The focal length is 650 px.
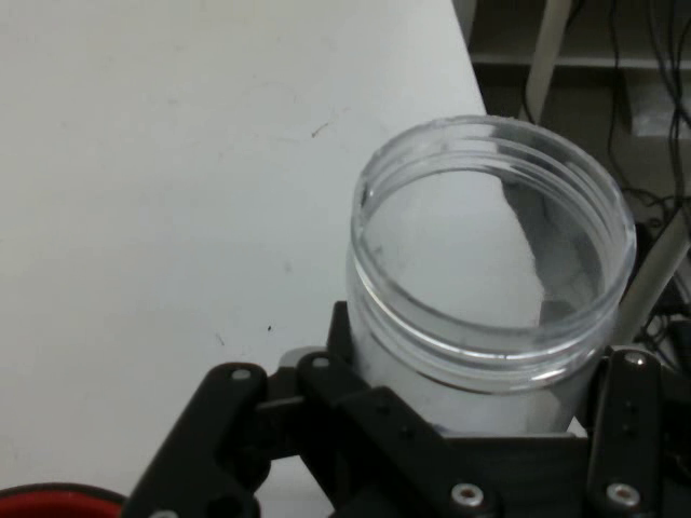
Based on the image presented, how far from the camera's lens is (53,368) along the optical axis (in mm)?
384

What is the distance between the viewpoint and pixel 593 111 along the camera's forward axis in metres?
1.45

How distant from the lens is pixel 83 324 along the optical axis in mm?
404

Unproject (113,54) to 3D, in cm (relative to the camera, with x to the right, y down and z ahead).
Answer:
(-21.0, -18.4, 59.5)

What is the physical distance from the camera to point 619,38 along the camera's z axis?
1212mm

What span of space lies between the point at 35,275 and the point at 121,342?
84 millimetres

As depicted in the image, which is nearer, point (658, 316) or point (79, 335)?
point (79, 335)

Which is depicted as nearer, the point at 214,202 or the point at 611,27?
the point at 214,202

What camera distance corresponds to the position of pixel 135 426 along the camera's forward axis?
14.24 inches

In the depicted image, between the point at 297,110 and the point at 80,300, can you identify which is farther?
the point at 297,110

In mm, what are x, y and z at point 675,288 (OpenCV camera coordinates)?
(552, 52, 1108)

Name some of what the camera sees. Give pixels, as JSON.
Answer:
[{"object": "jar", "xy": [492, 280]}]

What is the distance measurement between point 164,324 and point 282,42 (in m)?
0.32

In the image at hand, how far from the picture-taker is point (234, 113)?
543 mm

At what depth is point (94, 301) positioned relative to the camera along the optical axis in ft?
1.36

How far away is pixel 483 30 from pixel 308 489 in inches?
43.30

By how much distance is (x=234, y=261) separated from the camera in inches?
17.30

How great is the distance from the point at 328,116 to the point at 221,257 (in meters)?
0.17
